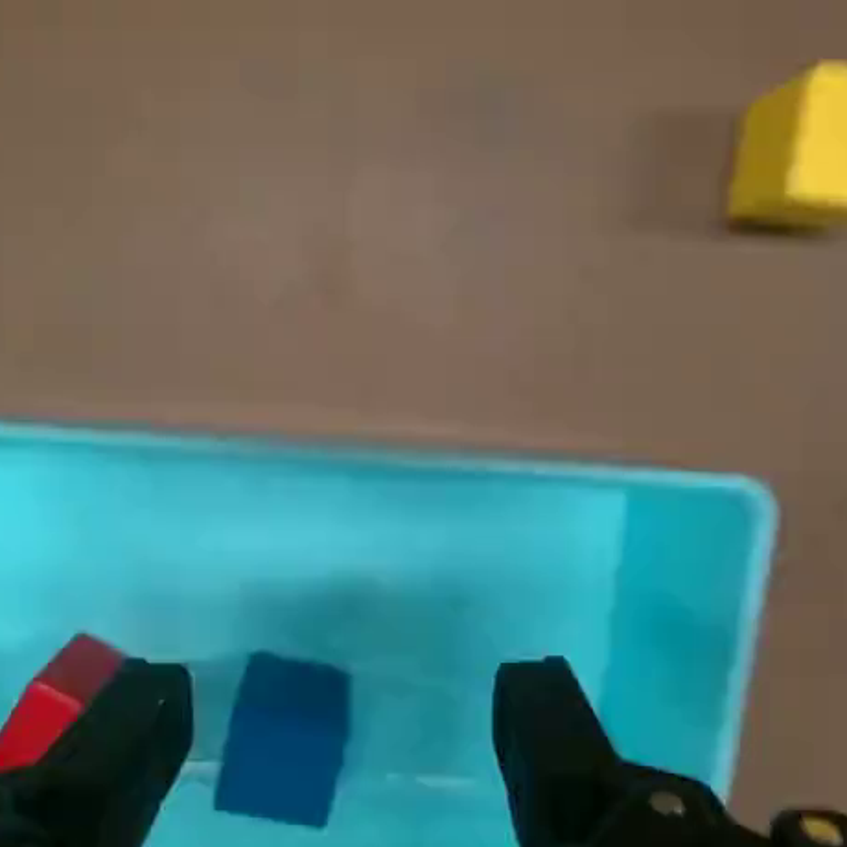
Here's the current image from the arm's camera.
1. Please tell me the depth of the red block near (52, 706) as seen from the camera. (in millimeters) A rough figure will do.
277 millimetres
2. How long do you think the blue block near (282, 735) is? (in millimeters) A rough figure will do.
69 millimetres
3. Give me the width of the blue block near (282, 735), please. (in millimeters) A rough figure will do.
47 millimetres
